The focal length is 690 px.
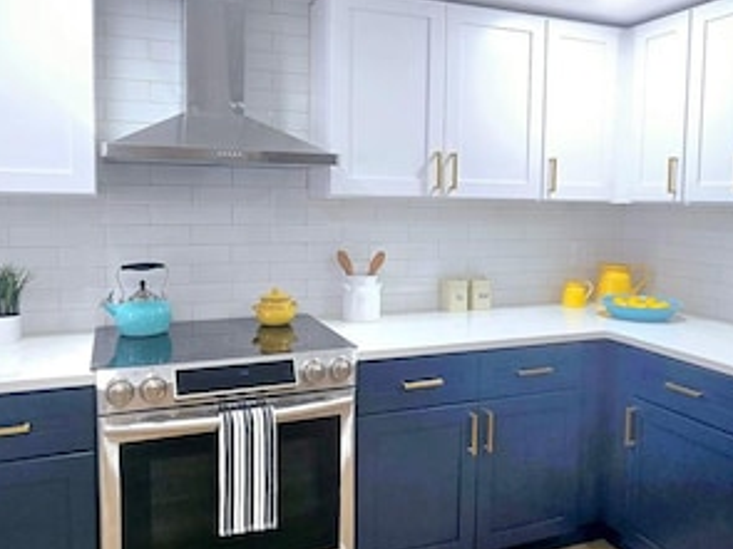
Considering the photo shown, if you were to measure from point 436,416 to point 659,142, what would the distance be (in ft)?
5.22

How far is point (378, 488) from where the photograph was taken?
2.55 m

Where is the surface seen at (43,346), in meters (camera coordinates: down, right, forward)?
(0.25, -1.13, 2.52)

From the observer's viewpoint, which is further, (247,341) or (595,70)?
(595,70)

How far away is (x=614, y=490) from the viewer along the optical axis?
9.44 feet

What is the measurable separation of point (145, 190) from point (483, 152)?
4.64ft

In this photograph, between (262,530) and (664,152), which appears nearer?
(262,530)

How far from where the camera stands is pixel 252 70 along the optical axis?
288 centimetres

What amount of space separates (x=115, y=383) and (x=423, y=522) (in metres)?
1.25

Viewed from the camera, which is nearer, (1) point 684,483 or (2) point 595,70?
(1) point 684,483

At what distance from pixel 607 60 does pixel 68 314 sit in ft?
8.52

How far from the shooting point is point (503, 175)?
2.99 meters

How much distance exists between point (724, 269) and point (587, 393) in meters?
0.94

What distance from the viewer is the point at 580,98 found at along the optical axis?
3094 millimetres

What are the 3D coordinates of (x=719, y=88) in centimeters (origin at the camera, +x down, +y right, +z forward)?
(-76, 144, 267)

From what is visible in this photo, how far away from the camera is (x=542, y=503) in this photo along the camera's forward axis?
284 centimetres

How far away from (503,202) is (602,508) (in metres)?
1.48

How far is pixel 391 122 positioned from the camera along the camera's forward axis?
2781 mm

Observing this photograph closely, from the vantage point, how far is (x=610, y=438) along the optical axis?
2894mm

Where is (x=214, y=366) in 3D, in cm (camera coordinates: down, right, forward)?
(29, -49, 229)

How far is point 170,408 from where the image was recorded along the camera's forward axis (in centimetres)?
222
